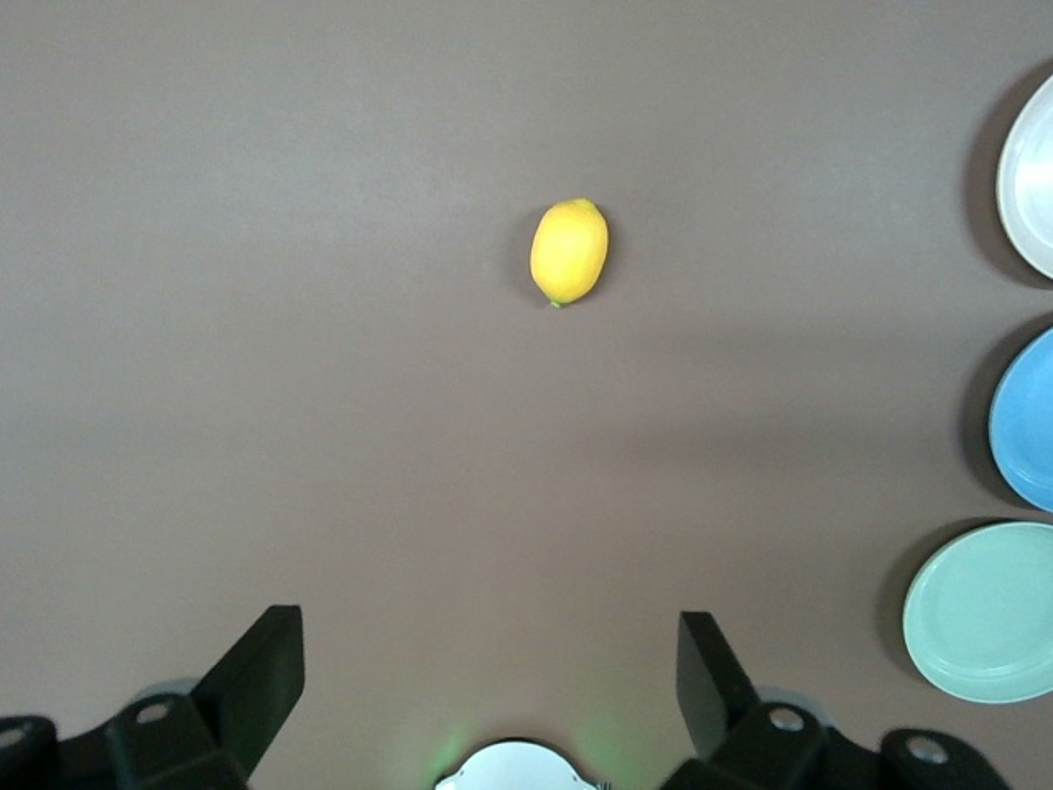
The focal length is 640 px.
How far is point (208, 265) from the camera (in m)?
0.590
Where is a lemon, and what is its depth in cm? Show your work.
Pixel: (568, 254)
Endpoints: (570, 201), (570, 302)
Apparent span = 302 - 201 = 101 px
True span ≈ 8.2 cm
Distance from the camera = focal length · true span / apparent span = 640 · 8.2 / 101 = 52.0 cm
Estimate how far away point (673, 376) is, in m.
0.600
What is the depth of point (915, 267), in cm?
56.9
